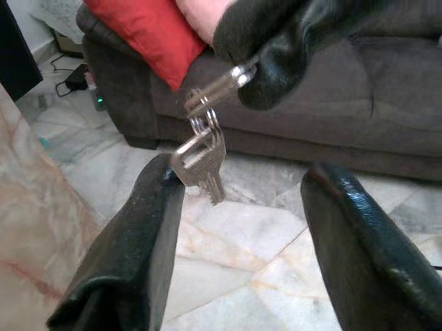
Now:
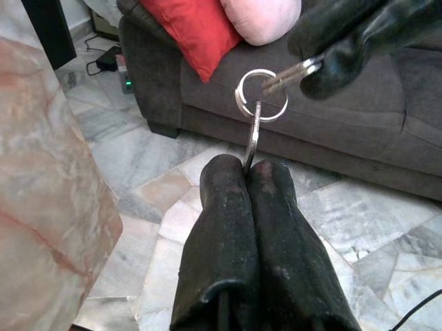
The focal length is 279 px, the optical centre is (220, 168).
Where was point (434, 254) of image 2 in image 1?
[417, 230]
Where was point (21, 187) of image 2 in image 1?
out of view
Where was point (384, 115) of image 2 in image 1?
[353, 103]
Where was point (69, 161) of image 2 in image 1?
[42, 189]
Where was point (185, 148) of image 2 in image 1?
hidden
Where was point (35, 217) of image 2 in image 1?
[13, 251]
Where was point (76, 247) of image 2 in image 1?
[61, 275]
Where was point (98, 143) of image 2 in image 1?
[77, 164]
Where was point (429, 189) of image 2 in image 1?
[406, 169]
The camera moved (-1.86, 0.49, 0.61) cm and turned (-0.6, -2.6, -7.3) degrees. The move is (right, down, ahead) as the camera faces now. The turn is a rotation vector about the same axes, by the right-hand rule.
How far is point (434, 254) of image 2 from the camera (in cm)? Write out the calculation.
Same point in image 1: (417, 230)
Lens distortion: small
Without the rotation = (417, 230) rotated by (0.6, 2.6, 7.3) degrees = (426, 255)
Parallax in x = 426 - 434 = -8 px, too small to triangulate
Depth ≈ 88.2 cm
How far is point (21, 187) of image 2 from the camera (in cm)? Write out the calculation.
Same point in image 1: out of view, so can't triangulate
Depth ≈ 33.2 cm
